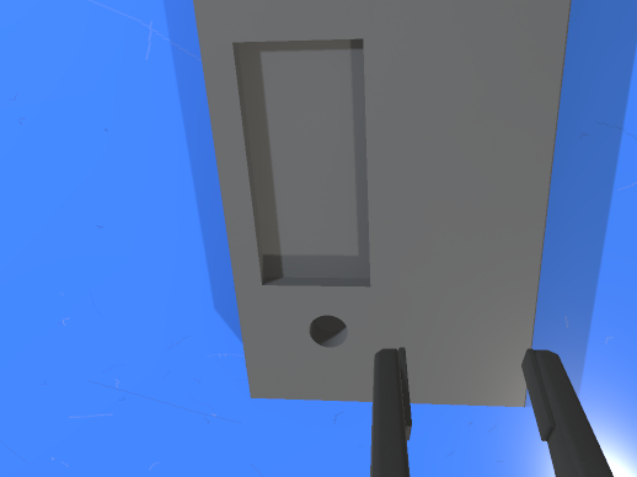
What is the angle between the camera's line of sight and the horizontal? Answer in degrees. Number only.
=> 61
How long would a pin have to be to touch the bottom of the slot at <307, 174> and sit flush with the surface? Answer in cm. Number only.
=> 0.5
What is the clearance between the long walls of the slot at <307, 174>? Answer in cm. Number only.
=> 3.3
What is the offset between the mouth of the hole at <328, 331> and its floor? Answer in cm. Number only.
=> 0.8
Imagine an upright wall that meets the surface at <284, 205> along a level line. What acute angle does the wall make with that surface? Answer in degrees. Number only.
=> 90
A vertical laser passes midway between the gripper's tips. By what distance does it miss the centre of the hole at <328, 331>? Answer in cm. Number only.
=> 4.9
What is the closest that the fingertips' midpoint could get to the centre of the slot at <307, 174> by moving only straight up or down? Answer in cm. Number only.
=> 4.3
